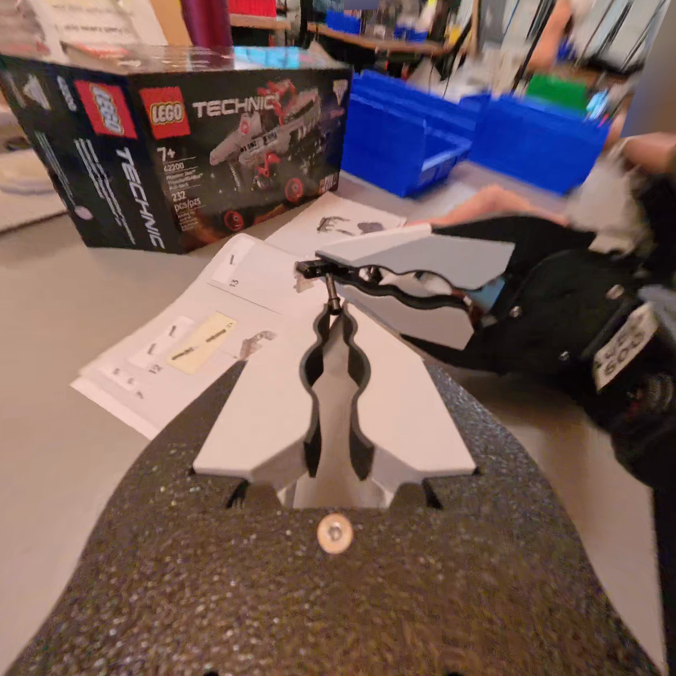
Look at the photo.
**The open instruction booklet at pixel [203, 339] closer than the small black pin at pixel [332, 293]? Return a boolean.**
False

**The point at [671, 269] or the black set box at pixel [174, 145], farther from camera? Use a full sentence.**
Of the point at [671, 269] and the black set box at pixel [174, 145], the more distant from the viewpoint is the point at [671, 269].

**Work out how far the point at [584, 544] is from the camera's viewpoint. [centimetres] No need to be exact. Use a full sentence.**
In camera coordinates, the point at [584, 544] has a depth of 18 centimetres.

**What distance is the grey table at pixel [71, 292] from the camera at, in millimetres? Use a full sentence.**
Relative to the camera, the grey table at pixel [71, 292] sits at a depth of 242 millimetres.

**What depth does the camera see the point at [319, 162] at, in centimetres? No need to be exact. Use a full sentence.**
The estimated depth of the point at [319, 162] from the camera is 38 centimetres.

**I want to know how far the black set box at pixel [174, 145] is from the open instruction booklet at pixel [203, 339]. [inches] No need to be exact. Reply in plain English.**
Straight-line distance, the black set box at pixel [174, 145] to the open instruction booklet at pixel [203, 339]: 6 inches.

